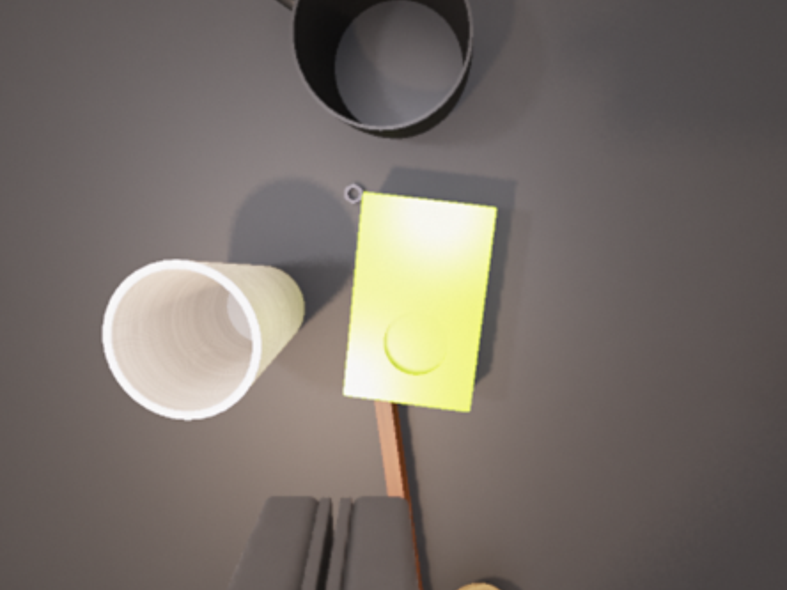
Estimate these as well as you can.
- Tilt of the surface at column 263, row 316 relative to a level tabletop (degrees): 86
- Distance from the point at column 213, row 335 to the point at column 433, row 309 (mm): 123
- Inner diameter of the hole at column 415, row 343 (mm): 33
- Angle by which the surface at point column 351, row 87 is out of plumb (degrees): 90
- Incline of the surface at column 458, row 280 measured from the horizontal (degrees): 0
